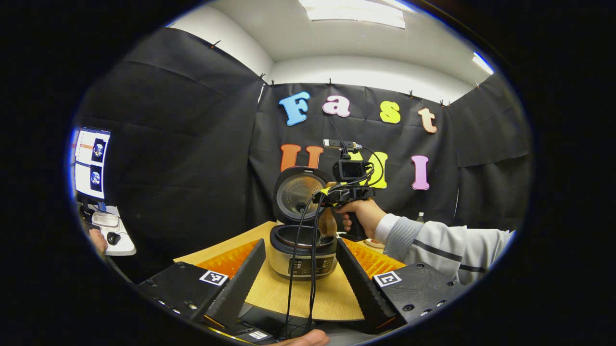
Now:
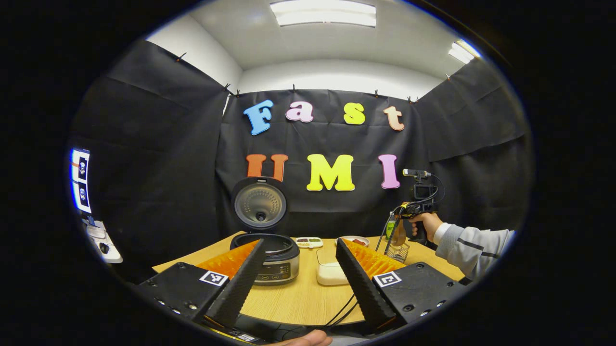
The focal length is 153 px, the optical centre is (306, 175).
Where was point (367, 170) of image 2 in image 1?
[400, 169]
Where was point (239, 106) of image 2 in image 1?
[274, 96]
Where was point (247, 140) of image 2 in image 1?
[282, 130]
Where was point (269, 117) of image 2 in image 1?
[306, 109]
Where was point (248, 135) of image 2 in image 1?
[284, 125]
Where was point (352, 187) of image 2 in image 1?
[384, 185]
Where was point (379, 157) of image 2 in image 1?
[412, 158]
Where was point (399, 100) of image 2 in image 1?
[432, 103]
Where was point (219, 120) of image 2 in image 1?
[254, 109]
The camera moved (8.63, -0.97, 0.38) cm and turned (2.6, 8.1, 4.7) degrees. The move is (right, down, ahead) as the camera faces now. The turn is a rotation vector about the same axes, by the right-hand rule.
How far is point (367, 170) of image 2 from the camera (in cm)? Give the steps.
Same point in image 1: (400, 169)
Lens distortion: too large to triangulate
Depth ~ 102.1 cm
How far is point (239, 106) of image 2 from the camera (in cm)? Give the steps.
Same point in image 1: (274, 96)
Lens distortion: too large to triangulate
Depth ~ 112.3 cm
